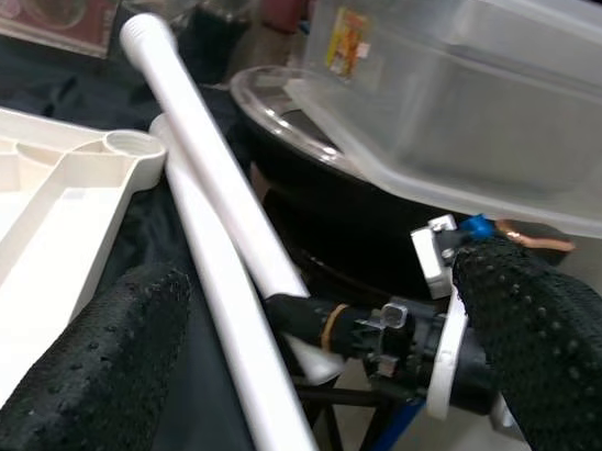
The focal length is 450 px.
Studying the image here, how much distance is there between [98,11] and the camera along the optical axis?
70.8 centimetres

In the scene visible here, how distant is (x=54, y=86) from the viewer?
1.804 ft

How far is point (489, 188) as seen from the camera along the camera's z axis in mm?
401

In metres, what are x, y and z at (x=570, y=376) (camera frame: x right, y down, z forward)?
(0.040, 0.023, 0.066)

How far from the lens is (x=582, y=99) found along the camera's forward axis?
369mm

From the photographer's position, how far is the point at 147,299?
3.06 inches

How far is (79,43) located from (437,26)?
63.4cm

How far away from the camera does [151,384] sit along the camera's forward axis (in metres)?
0.076

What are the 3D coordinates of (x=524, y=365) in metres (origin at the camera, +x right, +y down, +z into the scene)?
(0.039, 0.025, 0.077)

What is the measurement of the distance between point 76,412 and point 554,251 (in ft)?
1.271

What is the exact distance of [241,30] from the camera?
31.32 inches

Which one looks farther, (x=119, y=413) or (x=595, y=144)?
(x=595, y=144)

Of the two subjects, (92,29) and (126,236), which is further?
(92,29)

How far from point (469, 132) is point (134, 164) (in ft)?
0.938

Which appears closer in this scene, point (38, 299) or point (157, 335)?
point (157, 335)

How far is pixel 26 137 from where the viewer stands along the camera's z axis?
390 millimetres

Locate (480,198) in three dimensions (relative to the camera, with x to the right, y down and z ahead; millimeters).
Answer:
(152, -23, 376)

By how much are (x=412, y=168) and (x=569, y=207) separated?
0.598 ft

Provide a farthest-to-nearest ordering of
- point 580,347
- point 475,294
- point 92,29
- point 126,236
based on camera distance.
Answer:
point 92,29 > point 126,236 > point 475,294 > point 580,347

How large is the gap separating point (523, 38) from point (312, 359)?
10.64 inches

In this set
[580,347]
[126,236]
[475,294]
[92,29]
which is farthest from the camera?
[92,29]

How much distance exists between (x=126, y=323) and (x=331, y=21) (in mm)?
486

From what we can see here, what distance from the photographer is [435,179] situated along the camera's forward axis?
37.3 cm
